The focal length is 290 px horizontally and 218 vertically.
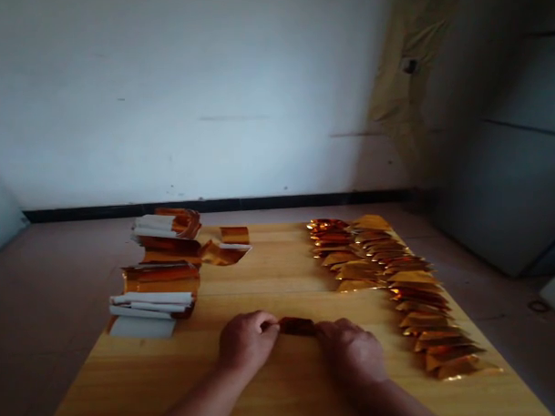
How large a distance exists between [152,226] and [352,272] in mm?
439

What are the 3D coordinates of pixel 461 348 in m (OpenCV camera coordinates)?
(0.266, 0.272, 0.409)

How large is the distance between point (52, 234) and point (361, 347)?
6.879 feet

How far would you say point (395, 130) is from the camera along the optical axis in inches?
62.86

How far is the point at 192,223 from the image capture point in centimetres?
69.3

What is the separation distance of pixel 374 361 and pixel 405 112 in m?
1.57

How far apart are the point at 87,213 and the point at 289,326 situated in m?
1.94

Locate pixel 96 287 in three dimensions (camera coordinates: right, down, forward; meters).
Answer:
(-1.158, 0.675, 1.736)

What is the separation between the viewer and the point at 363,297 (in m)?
0.51

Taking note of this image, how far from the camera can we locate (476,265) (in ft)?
4.36

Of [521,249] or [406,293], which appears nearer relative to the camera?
[406,293]

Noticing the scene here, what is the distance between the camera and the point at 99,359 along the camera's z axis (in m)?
0.40

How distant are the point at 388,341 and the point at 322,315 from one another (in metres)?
0.11

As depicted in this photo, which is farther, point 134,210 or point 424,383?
point 134,210

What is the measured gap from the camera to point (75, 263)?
1.76 metres

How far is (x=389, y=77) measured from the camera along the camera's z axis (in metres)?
1.43

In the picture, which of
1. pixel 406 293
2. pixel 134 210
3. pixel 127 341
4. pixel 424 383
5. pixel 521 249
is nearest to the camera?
pixel 424 383

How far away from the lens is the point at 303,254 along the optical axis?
2.065ft

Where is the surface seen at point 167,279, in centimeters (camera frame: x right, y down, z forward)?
(-20.7, 17.9, 52.0)

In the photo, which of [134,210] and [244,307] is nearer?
[244,307]

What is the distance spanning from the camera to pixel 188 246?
628 millimetres

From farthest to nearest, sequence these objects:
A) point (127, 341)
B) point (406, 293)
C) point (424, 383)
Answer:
1. point (406, 293)
2. point (127, 341)
3. point (424, 383)

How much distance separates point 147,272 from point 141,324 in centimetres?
12.7
